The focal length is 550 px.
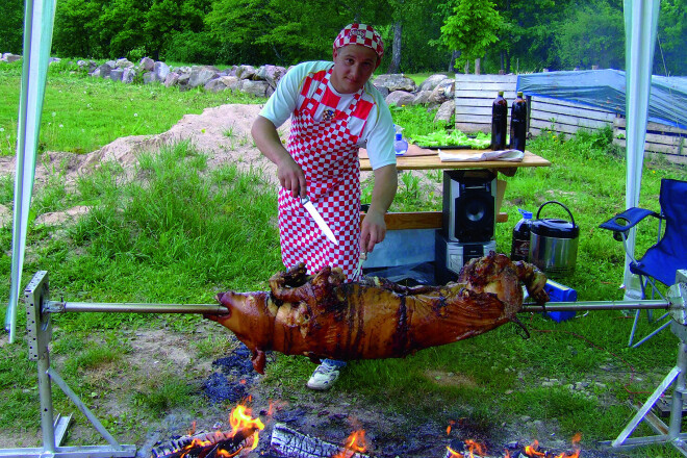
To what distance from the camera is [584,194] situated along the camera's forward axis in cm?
729

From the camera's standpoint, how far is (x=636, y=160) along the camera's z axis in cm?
400

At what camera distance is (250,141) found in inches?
304

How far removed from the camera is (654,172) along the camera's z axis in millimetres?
8320

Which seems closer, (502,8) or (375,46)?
(375,46)

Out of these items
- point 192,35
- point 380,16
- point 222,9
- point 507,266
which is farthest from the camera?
point 192,35

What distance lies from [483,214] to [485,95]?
243 inches

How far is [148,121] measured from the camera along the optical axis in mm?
10609

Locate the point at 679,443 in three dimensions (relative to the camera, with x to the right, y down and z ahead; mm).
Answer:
(1682, 1077, 2768)

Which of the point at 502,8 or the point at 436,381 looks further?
the point at 502,8

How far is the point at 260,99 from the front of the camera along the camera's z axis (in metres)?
14.7

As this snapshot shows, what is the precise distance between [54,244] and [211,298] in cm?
172

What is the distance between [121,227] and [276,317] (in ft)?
11.1

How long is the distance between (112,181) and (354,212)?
145 inches

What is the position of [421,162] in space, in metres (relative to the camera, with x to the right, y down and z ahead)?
(0.61, -0.52, 4.34)

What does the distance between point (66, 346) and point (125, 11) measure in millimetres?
24656

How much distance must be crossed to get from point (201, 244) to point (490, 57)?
1378 cm

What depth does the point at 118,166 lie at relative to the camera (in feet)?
20.6

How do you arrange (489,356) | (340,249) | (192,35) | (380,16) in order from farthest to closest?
(192,35)
(380,16)
(489,356)
(340,249)

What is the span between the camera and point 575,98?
9.72m

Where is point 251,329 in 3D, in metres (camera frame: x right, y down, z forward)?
(-0.38, 0.41, 2.27)

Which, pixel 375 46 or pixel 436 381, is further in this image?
pixel 436 381

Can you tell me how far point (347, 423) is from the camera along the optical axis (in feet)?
9.62
